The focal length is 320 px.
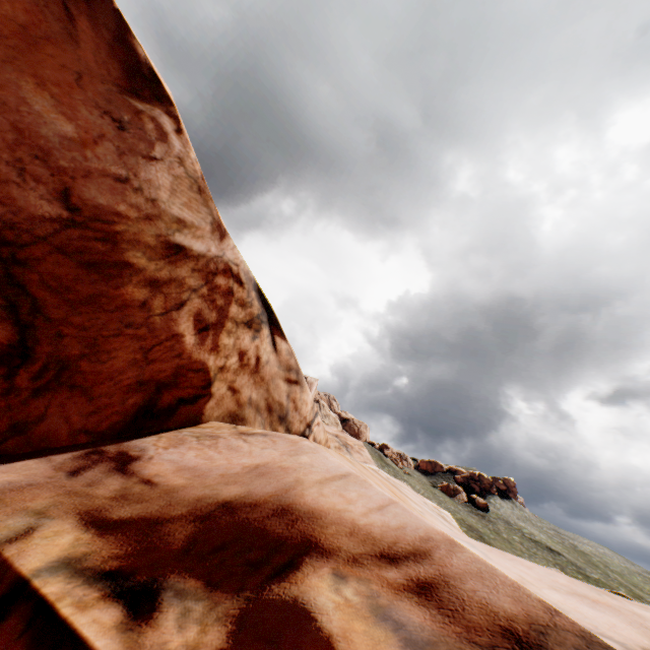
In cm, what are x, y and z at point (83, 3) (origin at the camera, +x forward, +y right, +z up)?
(676, -502, 669)

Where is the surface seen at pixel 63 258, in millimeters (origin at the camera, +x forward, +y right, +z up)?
(5000, -4023, 1023)

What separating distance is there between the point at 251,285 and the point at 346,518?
587 centimetres

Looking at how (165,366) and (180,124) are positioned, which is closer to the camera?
(165,366)

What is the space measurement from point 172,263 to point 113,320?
148 cm

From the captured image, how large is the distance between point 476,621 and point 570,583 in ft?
8.82

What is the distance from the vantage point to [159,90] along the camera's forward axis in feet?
23.4

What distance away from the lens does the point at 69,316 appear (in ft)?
17.0

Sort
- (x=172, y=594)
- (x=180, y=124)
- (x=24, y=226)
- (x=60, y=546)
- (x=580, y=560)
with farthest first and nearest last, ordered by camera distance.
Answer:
(x=580, y=560) → (x=180, y=124) → (x=24, y=226) → (x=60, y=546) → (x=172, y=594)

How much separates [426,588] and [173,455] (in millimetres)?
4066

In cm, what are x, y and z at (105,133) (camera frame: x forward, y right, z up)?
(598, -404, 352)

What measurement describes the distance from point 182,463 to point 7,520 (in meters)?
1.90

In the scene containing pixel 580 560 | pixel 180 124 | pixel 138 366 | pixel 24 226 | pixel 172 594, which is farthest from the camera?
pixel 580 560

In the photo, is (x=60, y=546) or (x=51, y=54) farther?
(x=51, y=54)

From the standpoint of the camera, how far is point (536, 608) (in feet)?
7.28

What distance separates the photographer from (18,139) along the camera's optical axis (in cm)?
507

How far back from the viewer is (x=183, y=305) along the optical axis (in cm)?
639

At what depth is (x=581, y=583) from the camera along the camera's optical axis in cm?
393

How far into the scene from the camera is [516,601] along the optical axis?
227 cm

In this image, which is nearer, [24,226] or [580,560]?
[24,226]

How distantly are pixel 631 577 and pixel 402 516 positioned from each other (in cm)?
11524

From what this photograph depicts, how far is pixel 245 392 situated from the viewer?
7293 millimetres

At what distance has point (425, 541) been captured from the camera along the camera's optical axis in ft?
9.55
